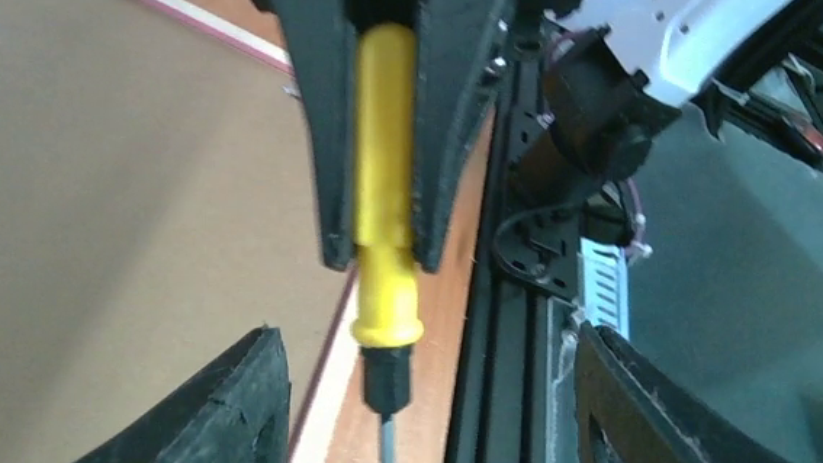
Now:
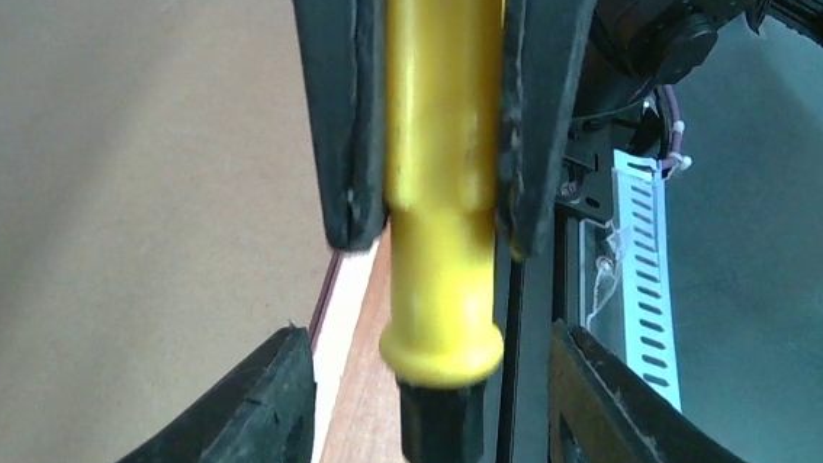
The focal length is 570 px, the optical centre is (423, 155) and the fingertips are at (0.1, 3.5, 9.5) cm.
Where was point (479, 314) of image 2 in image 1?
[404, 306]
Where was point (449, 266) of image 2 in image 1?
[387, 277]
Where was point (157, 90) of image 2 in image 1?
[195, 180]
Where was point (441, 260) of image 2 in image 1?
[383, 273]
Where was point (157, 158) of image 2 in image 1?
[192, 234]
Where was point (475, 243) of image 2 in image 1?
[401, 264]
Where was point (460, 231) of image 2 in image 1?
[393, 257]
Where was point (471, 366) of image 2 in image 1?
[398, 337]
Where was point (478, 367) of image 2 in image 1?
[403, 339]
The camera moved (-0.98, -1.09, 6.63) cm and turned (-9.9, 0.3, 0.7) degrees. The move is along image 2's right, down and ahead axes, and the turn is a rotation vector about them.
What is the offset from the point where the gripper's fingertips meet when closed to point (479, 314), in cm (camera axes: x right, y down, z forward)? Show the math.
Same point in image 1: (404, 306)
Lens distortion: small
With the camera's turn undone = (404, 306) rotated by (9.9, -0.3, -0.7) degrees = (403, 204)
Disparity in y = 204 - 314 = -110 px
Pixels from centre = 204 - 155 = 49 px
Depth = (focal length × move down - pixels from centre × move ahead) / disparity = (570 × (-1.09) - 49 × 6.63) / (-110) = (-621.3 - 324.87) / (-110) = -946.17 / (-110) = 8.6 cm
Right of the camera = (x - centre x) × depth / focal length = (479 - 423) × 8.6 / 570 = 0.8 cm
Down from the camera = (y - centre y) × depth / focal length = (314 - 155) × 8.6 / 570 = 2.4 cm
Offset = (right, down, depth) - fingertips = (0.8, 2.4, 8.6) - (0.1, 3.5, 9.5) = (0.7, -1.1, -0.9) cm
Would the fingertips close on that exact spot? maybe
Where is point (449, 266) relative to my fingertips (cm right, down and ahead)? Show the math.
Same point in image 1: (387, 277)
Lens distortion: small
With the camera's turn undone = (387, 277) rotated by (9.9, -0.3, -0.7) degrees = (386, 177)
Disparity in y = 177 - 266 = -89 px
Pixels from centre = 177 - 155 = 22 px
Depth = (focal length × move down - pixels from centre × move ahead) / disparity = (570 × (-1.09) - 22 × 6.63) / (-89) = (-621.3 - 145.86) / (-89) = -767.16 / (-89) = 8.6 cm
Right of the camera = (x - centre x) × depth / focal length = (449 - 423) × 8.6 / 570 = 0.4 cm
Down from the camera = (y - centre y) × depth / focal length = (266 - 155) × 8.6 / 570 = 1.7 cm
Offset = (right, down, depth) - fingertips = (0.4, 1.7, 8.6) - (0.1, 3.5, 9.5) = (0.3, -1.8, -0.9) cm
Would the fingertips close on that exact spot? no
